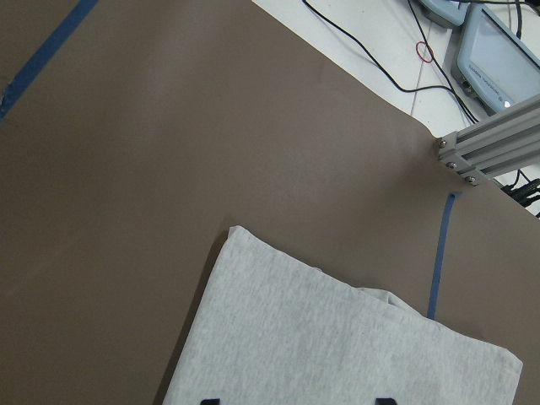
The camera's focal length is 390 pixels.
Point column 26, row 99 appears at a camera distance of 264 millimeters.
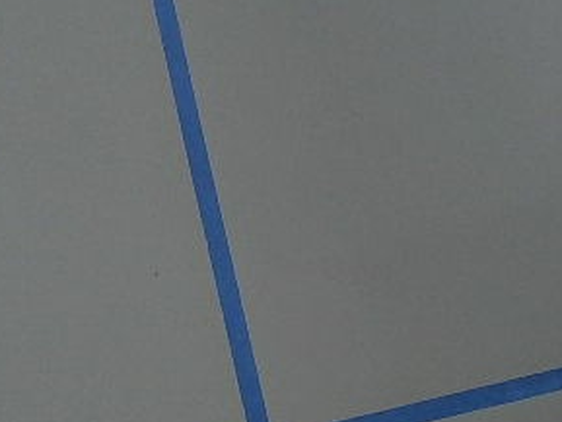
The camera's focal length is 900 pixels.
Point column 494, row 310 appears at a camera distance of 419 millimeters.
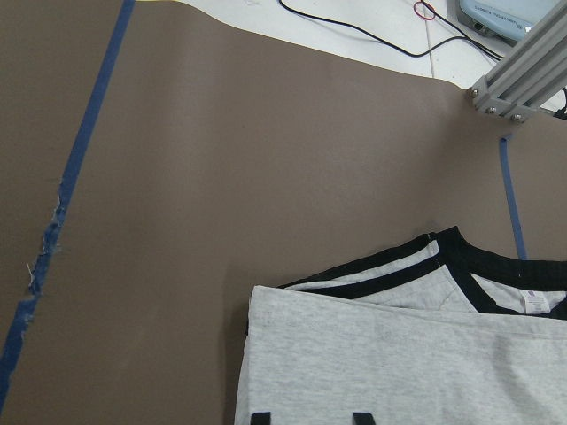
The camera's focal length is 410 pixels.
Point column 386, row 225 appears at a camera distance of 361 millimeters.
